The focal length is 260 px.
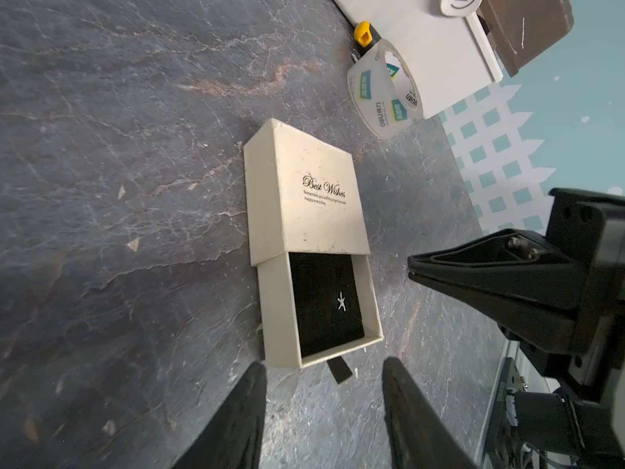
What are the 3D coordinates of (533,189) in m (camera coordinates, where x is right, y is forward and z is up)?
(0.478, 0.543, 0.092)

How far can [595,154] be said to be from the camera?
1.545 ft

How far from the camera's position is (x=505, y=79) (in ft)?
1.79

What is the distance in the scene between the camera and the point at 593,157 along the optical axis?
474mm

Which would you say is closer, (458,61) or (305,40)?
(305,40)

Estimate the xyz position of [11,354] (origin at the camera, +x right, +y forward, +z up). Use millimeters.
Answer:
(-101, 93, -38)

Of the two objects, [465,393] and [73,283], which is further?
[465,393]

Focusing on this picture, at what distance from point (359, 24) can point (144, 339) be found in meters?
0.42

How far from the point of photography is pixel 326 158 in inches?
7.32

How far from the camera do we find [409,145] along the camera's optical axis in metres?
0.41

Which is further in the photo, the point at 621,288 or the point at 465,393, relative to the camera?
the point at 465,393

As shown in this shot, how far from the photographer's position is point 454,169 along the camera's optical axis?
56.9 centimetres

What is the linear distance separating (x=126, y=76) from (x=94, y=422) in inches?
5.97

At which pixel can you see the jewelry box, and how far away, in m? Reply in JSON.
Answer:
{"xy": [306, 194], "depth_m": 0.161}

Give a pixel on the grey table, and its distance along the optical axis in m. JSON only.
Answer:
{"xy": [107, 203], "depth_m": 0.122}

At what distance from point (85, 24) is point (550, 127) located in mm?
716

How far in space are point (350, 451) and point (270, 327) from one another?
0.10 m

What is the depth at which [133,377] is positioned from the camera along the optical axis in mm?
113

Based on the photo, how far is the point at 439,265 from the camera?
161mm
